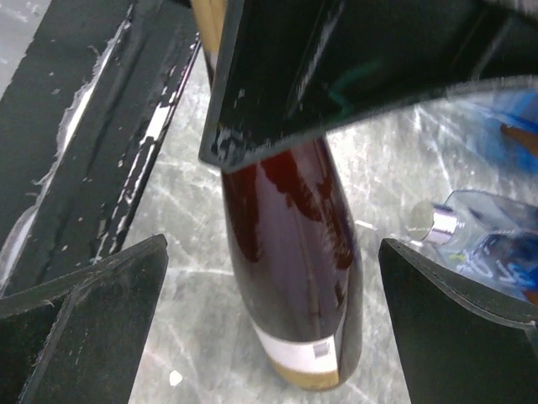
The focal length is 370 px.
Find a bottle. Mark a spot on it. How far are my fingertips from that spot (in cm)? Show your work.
Where the fingertips would meet: pixel (270, 246), depth ≈ 14.9 cm
Bottle: pixel (294, 250), depth ≈ 17.2 cm
Forward = object depth - fingertip depth = 17.2 - 14.9 = 2.3 cm
Right of the fingertips ≈ 1.0 cm
Down from the fingertips ≈ 0.5 cm
Total distance = sqrt(forward^2 + right^2 + down^2) = sqrt(2.3^2 + 1.0^2 + 0.5^2) = 2.6 cm
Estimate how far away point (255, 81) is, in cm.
10.3
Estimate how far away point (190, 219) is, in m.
0.312
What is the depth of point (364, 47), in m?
0.094
